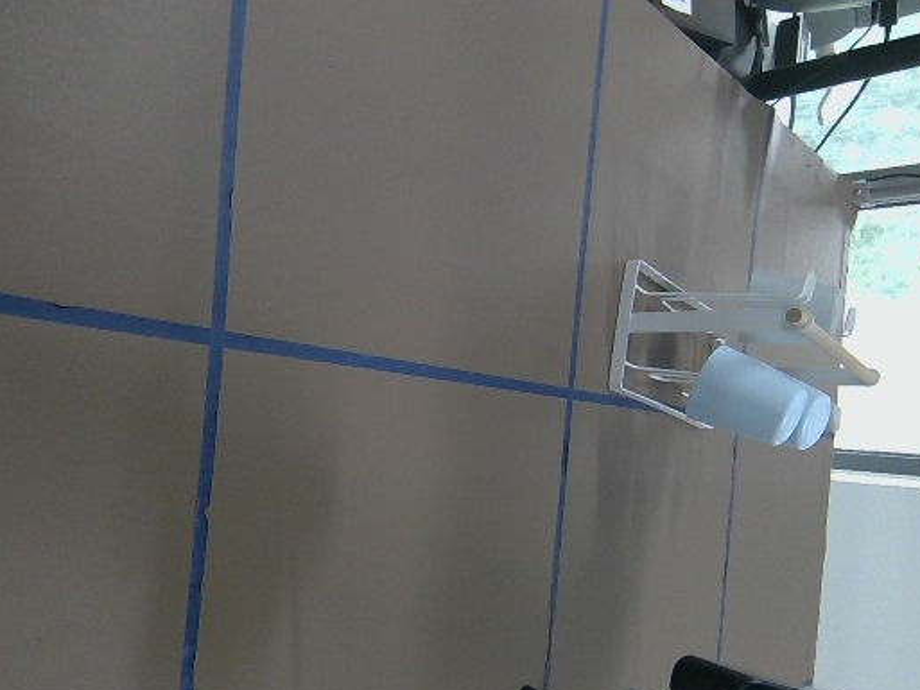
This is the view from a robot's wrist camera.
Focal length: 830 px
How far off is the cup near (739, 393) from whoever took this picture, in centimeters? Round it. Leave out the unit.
79

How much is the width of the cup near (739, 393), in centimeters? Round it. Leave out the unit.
7

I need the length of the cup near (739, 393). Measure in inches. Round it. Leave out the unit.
4

